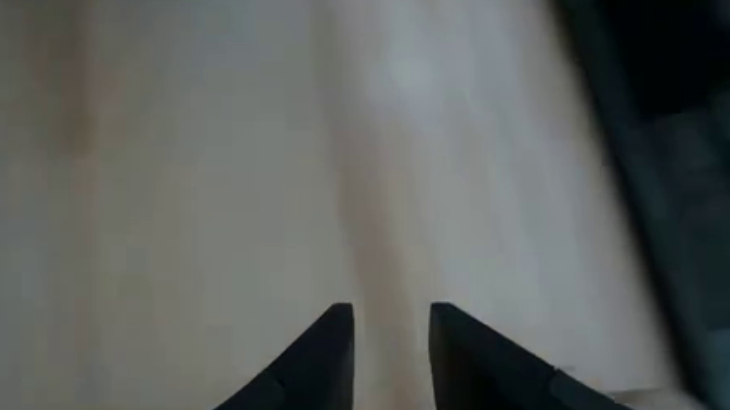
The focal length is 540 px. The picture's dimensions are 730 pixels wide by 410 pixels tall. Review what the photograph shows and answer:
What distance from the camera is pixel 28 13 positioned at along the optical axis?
197 millimetres

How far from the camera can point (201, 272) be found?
0.666ft

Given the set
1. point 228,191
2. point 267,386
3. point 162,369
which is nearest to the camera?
point 267,386

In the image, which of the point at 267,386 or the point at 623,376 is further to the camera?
the point at 623,376

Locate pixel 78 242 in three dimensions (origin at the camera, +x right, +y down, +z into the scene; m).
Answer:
(-0.099, 0.013, 0.179)

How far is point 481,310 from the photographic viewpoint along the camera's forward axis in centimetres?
29.3

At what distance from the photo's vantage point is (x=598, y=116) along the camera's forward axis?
454mm

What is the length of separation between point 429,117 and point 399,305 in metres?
0.122

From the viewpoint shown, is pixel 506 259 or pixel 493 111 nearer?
pixel 506 259

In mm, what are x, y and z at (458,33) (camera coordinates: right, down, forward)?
(64, -117, 376)

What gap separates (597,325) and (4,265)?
336 mm

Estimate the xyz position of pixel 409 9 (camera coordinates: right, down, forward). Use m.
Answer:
(0.028, -0.125, 0.350)

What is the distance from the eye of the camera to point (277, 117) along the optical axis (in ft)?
0.828

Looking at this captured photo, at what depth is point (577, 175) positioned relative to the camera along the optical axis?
41.0cm

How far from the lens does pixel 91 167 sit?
191 mm

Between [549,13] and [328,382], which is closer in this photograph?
[328,382]

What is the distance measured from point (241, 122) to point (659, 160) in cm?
281.6

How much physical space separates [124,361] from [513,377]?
14.7 centimetres

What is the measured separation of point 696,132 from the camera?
2691mm

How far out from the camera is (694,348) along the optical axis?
0.398m

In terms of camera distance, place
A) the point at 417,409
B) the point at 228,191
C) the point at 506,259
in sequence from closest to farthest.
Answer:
the point at 228,191 → the point at 417,409 → the point at 506,259

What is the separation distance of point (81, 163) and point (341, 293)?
0.118m

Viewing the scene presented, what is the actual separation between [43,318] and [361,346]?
12.7 cm
